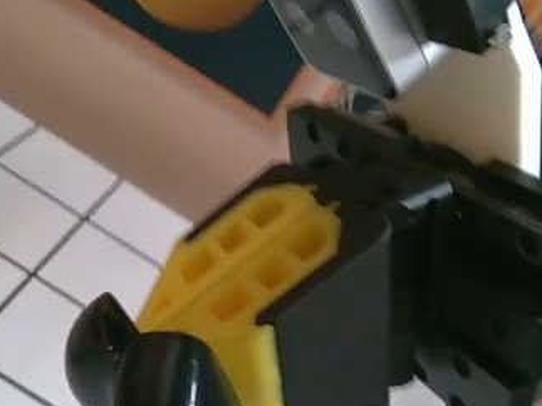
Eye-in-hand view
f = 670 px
Can you tell me which is farther away, the point at (188, 262) or the point at (173, 359)? The point at (188, 262).
Can you tell me which is farther away, the point at (151, 374) or the point at (81, 281)? The point at (81, 281).
Can you tell me which is farther away, the point at (265, 252) or the point at (133, 37)? The point at (133, 37).
What's the 3D distance the point at (269, 317) to the point at (151, 374)? In cm, please. A rough figure will do. Around 4 centimeters.
distance from camera to the point at (269, 317)? In cm, please. A rough figure will do. Around 15 centimeters.
How distant is the point at (173, 359) from the point at (265, 252)? In cm, please. A rough figure will do. Around 5 centimeters.
I want to know how far the point at (188, 262) is from the point at (81, 281). In cm, please. A rough figure will do. Around 37 centimeters.
